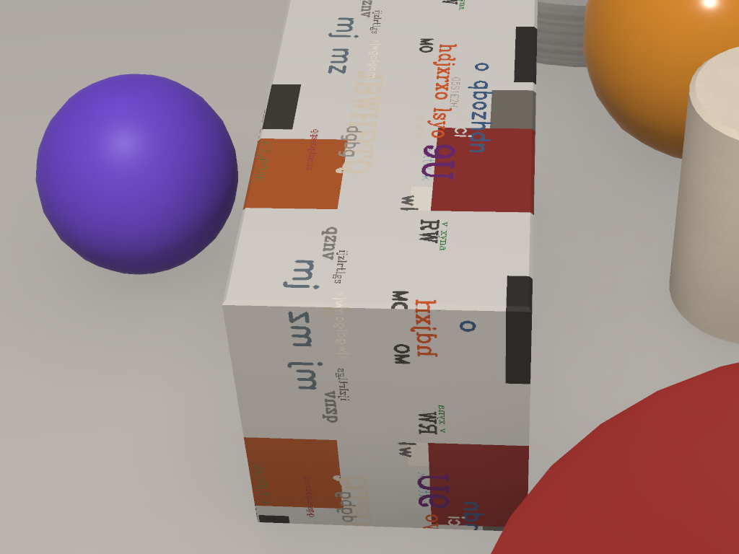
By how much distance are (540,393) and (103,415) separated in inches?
4.58

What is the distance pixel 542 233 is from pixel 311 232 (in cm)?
12.7

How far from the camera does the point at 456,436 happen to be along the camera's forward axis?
14.42 inches

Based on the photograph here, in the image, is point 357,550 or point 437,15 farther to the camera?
point 437,15

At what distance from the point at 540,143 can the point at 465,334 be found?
0.550 ft

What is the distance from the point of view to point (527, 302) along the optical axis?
1.108 feet

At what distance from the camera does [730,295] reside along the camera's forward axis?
419 mm

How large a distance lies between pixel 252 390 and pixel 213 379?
7.3 cm

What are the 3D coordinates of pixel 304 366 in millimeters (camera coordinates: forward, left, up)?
(354, 15, -20)

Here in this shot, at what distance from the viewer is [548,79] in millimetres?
522

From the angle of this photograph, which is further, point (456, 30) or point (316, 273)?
point (456, 30)

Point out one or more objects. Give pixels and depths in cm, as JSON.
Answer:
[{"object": "ball", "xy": [136, 174], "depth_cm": 42.5}]

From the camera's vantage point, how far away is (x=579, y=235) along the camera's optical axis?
18.36 inches

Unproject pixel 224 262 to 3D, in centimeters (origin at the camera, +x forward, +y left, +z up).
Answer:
(46.6, 4.3, 0.4)

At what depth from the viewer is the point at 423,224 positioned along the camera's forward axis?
357 mm

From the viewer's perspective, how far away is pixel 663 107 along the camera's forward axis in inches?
17.78

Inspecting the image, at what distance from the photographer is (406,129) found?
1.256ft

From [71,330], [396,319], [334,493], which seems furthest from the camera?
[71,330]
